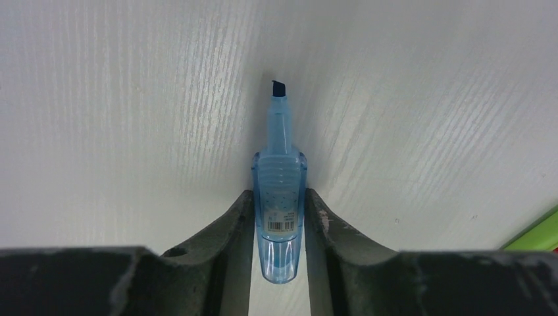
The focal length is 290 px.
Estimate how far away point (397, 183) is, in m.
0.145
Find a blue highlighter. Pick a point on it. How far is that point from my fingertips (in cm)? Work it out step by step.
Where the fingertips would meet: pixel (279, 194), depth: about 14.9 cm
Blue highlighter: pixel (279, 168), depth: about 12.7 cm
Ahead = object depth - fingertip depth = 12.7 - 14.9 = -2.2 cm
Right of the fingertips: about 0.0 cm
Down from the fingertips: about -1.4 cm
Total distance = sqrt(ahead^2 + right^2 + down^2) = sqrt((-2.2)^2 + 0.0^2 + (-1.4)^2) = 2.6 cm
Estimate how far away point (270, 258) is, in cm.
14.8
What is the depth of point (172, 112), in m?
0.129
